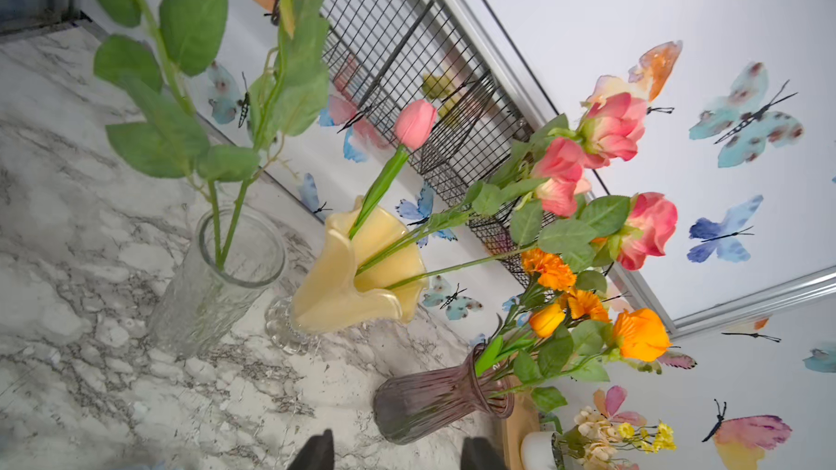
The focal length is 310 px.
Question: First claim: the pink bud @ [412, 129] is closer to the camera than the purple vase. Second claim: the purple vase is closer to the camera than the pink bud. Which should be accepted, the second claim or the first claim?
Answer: the first claim

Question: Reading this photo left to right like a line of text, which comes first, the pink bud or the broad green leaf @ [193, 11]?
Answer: the broad green leaf

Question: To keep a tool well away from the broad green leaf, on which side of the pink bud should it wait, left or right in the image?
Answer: right

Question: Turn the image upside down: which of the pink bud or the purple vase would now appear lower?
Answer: the pink bud

